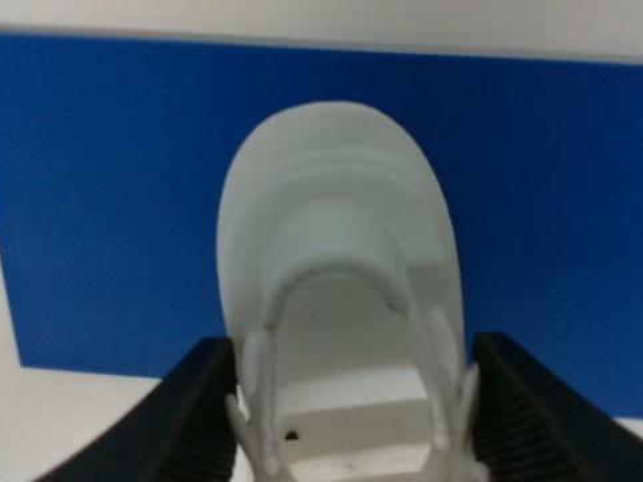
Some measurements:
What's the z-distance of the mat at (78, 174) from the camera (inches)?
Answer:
The range from the camera to the mat at (78, 174) is 6.0 inches.
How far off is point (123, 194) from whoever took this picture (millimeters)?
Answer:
The z-distance from the camera to point (123, 194) is 153 millimeters.
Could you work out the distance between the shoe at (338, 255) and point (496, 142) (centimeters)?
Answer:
The 3D distance between the shoe at (338, 255) and point (496, 142) comes to 5.0 centimeters.
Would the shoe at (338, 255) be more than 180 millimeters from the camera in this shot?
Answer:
Nope
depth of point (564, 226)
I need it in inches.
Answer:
Point (564, 226) lies at roughly 5.7 inches from the camera.
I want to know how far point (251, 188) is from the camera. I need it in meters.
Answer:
In camera coordinates, point (251, 188) has a depth of 0.140 meters.
